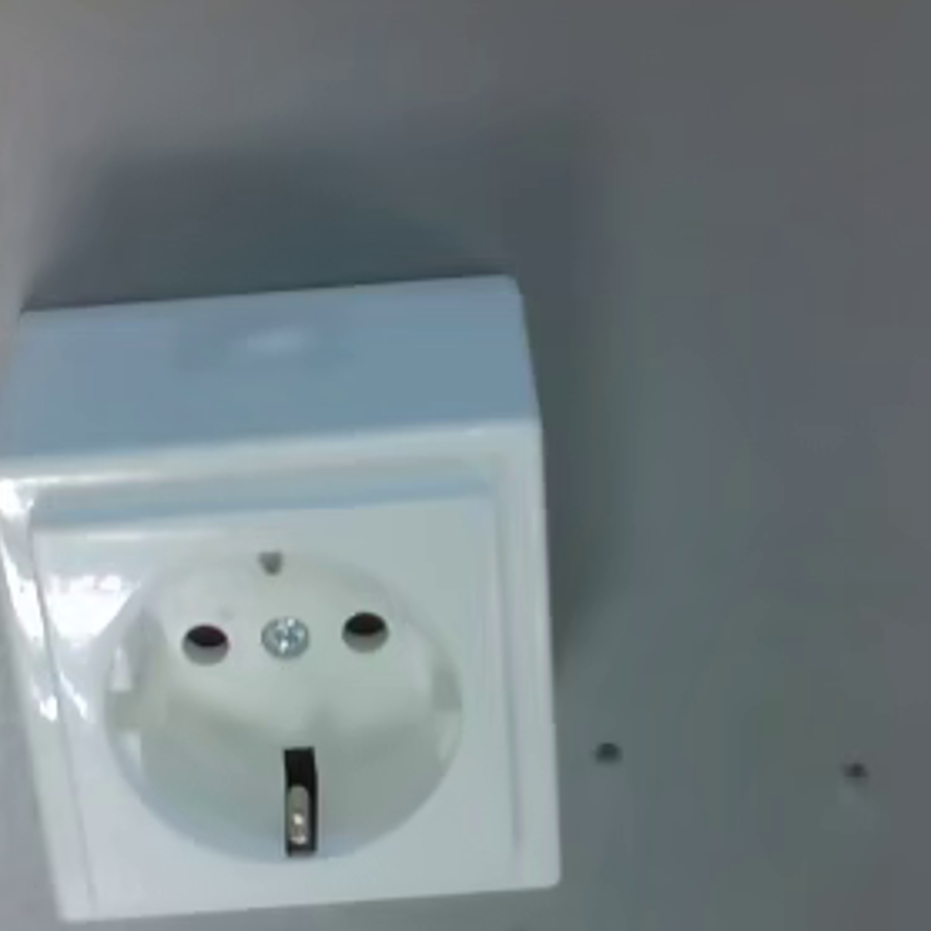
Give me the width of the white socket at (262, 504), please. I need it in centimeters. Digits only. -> 5.9
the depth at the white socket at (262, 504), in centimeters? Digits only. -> 21.7
